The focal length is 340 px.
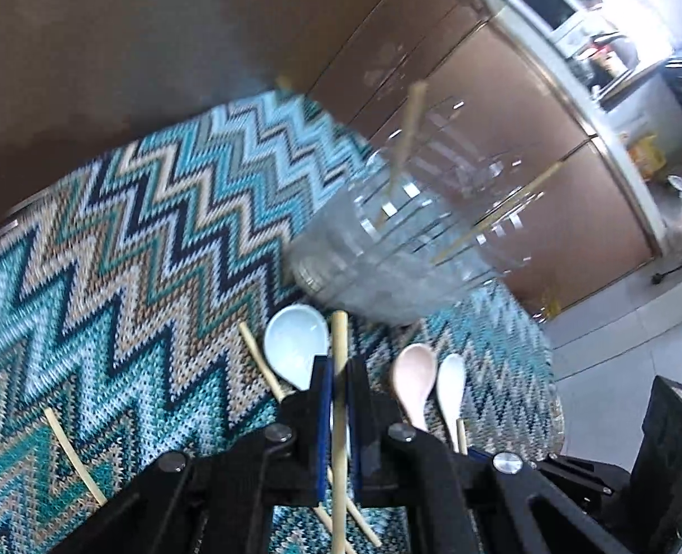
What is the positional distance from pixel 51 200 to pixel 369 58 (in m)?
0.525

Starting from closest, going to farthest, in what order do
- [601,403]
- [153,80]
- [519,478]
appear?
[519,478], [153,80], [601,403]

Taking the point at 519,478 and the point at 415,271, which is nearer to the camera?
the point at 519,478

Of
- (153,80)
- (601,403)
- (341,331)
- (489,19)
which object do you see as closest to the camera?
(341,331)

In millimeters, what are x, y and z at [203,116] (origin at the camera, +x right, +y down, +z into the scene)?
(-135, -159, 293)

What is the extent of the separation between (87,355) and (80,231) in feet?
0.277

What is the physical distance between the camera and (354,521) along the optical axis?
19.7 centimetres

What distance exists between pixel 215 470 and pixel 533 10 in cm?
163.2

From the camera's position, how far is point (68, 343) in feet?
0.488

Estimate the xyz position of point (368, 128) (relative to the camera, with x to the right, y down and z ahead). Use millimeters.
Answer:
(82, -439, 944)

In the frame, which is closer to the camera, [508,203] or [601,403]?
[508,203]

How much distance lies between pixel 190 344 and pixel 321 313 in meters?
0.109

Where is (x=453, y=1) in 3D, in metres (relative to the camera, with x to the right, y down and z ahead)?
(0.217, -0.528, 0.474)

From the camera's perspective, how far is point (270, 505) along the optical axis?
0.203ft

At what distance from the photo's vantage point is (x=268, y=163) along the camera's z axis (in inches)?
12.53

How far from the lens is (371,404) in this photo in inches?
4.04

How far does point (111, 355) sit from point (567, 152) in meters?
1.079

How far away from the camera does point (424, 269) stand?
0.224m

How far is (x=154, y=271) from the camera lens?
204mm

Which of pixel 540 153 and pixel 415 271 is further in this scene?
pixel 540 153

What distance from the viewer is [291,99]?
1.271 ft

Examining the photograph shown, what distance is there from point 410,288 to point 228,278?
131 millimetres

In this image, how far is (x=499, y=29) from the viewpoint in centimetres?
69.1
